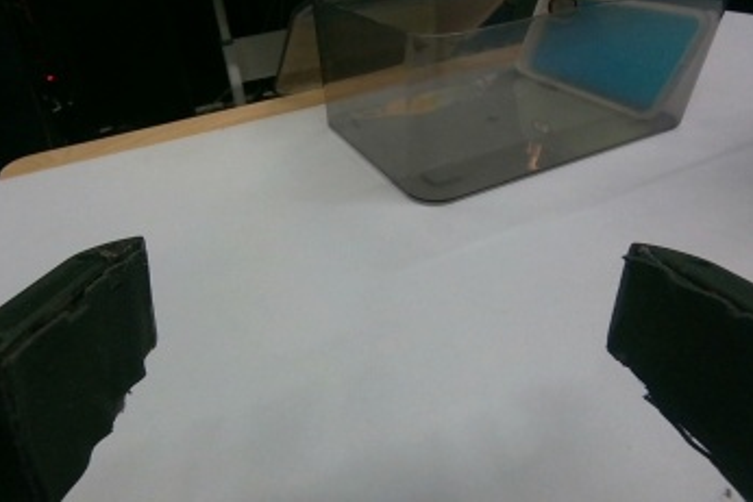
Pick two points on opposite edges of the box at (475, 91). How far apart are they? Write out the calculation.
Real size ≈ 25.3 cm
Edge pixels: (325, 91), (690, 91)
Apparent size = 690 - 325 = 365 px
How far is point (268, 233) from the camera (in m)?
0.280
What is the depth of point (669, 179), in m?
0.287
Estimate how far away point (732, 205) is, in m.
0.261
